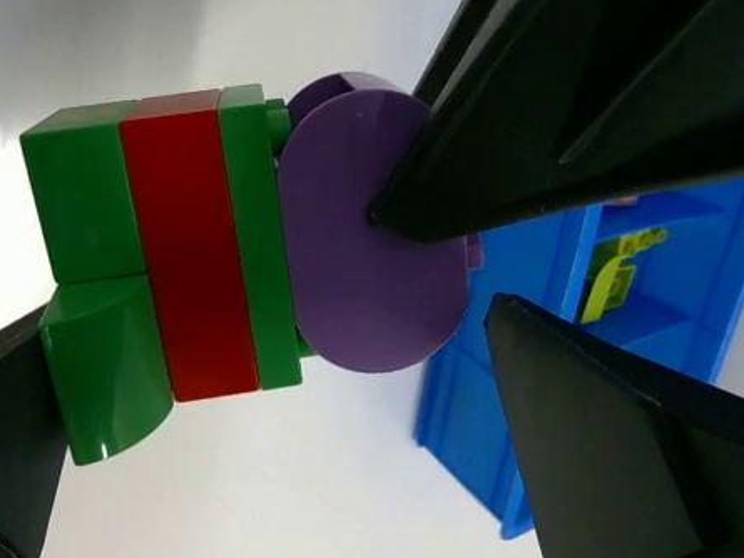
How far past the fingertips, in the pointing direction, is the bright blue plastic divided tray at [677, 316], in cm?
15.4
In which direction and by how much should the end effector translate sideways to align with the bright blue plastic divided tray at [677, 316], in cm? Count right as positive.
26.4
